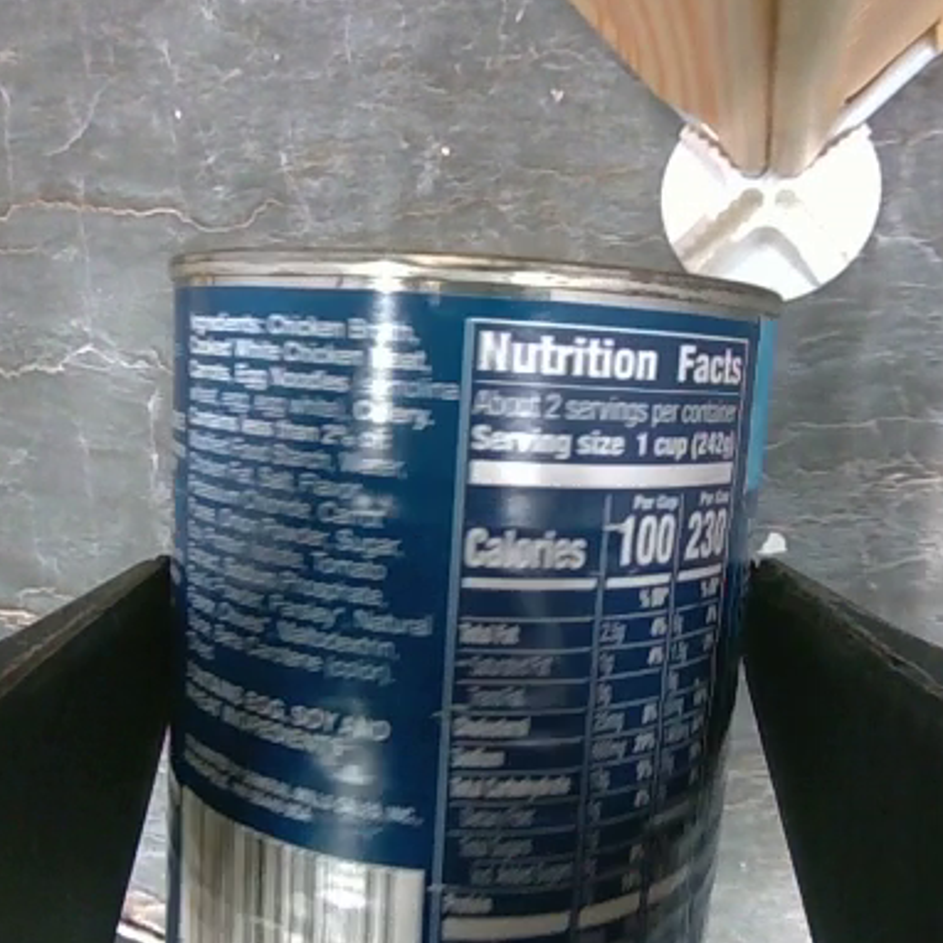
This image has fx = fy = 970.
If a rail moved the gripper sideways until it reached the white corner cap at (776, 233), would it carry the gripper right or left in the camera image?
right
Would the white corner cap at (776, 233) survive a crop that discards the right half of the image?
no
